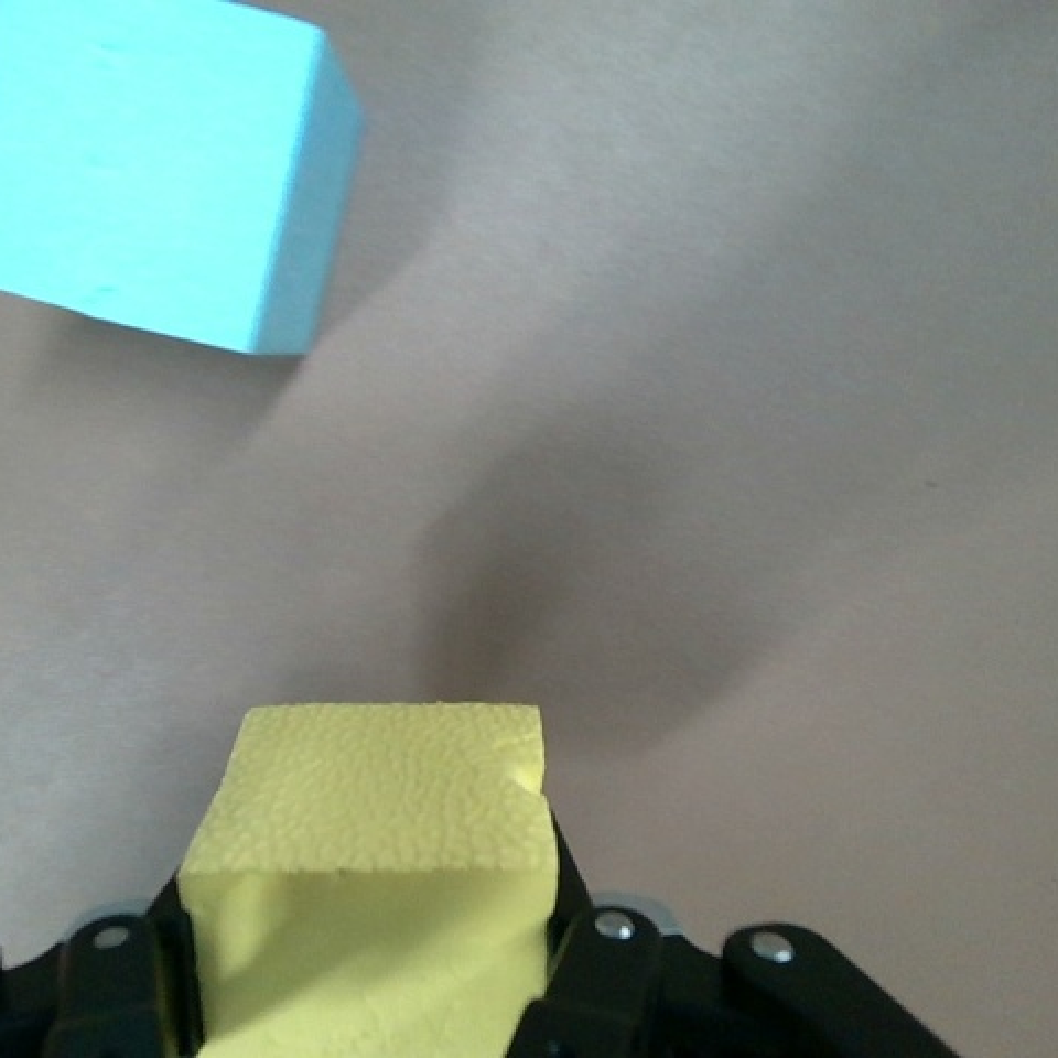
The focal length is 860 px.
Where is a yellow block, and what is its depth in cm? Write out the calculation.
Pixel: (371, 876)
Endpoints: (179, 880), (556, 880)
Apparent span = 556 - 179 = 377 px
Physical span: about 5.4 cm
Depth = focal length * physical span / apparent span = 860 * 5.4 / 377 = 12.3 cm
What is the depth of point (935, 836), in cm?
23.9
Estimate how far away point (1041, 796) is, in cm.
23.6
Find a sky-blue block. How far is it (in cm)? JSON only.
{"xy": [164, 144], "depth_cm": 15.4}
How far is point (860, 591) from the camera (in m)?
0.227
